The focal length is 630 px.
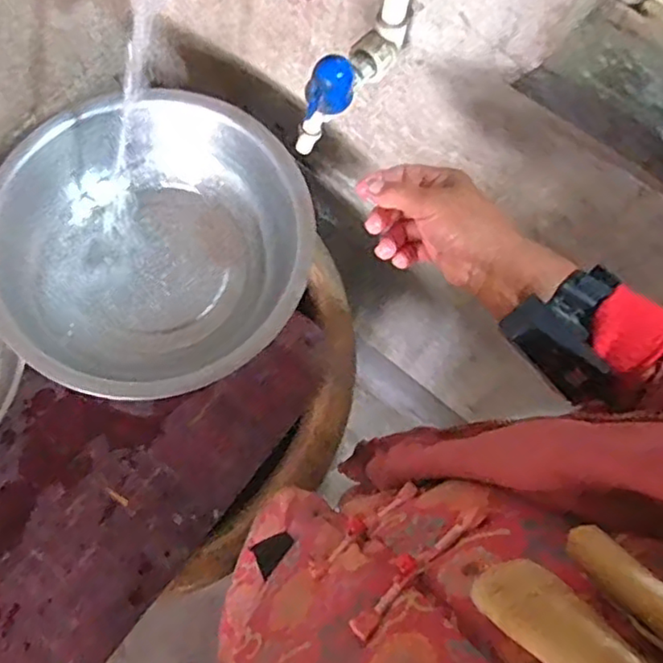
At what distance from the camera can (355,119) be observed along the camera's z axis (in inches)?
29.82

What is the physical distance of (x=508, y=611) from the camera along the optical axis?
23.0 cm

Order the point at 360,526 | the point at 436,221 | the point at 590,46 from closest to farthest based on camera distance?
1. the point at 360,526
2. the point at 436,221
3. the point at 590,46

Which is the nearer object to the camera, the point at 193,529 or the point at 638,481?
the point at 638,481

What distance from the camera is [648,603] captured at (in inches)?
8.37

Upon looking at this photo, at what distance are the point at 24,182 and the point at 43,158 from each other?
1.46 inches

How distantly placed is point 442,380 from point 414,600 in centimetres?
90.9

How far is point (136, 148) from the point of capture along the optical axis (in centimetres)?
78.2

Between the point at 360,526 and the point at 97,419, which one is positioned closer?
the point at 360,526

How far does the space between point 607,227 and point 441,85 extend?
0.208 metres

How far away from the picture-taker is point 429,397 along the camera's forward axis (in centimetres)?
127.4

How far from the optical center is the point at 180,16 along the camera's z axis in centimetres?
82.3

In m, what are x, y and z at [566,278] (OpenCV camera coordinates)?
(0.158, -0.036, 0.456)

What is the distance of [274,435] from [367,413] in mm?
718

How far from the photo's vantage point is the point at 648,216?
0.600 metres

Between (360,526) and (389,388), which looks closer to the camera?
(360,526)

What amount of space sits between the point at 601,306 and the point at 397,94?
0.350m

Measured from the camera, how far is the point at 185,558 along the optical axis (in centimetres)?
68.4

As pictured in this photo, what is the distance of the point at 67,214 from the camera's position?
0.775m

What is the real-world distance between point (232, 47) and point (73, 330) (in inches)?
16.17

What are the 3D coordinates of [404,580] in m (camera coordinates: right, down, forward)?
(0.032, 0.113, 0.290)

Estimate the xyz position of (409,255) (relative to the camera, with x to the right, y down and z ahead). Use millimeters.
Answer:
(63, -64, 547)

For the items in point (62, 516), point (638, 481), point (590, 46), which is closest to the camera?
point (638, 481)
